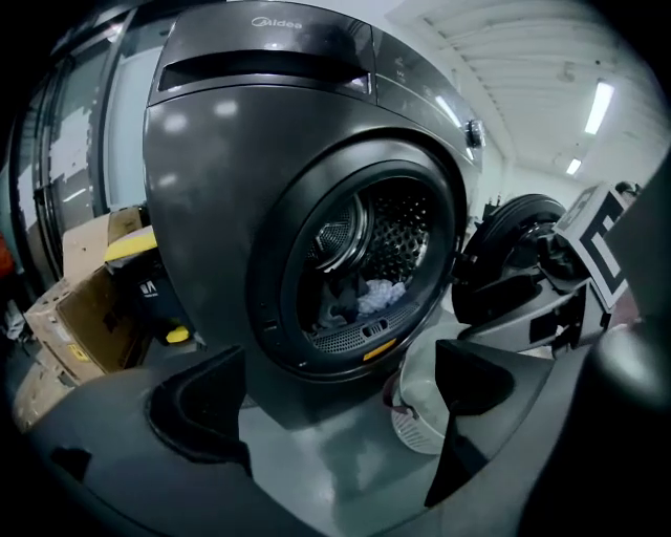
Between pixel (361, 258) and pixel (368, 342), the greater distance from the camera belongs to pixel (361, 258).
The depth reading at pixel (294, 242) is 15.6 cm.
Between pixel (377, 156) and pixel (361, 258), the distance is 62.1 cm.
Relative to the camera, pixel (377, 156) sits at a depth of 15.6 cm.
